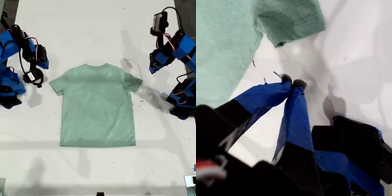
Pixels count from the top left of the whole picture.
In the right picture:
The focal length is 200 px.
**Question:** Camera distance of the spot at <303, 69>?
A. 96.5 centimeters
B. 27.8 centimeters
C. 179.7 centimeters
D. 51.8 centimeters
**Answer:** B

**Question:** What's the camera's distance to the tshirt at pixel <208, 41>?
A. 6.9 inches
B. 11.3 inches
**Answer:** B

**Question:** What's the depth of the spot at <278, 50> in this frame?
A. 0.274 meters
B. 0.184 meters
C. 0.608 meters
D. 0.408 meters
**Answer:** A

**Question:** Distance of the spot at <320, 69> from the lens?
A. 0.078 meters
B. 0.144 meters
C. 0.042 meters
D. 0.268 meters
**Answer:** D

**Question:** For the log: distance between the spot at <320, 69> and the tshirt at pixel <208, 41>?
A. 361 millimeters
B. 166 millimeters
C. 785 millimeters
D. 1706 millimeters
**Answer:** B

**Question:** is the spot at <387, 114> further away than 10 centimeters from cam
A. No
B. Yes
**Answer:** B

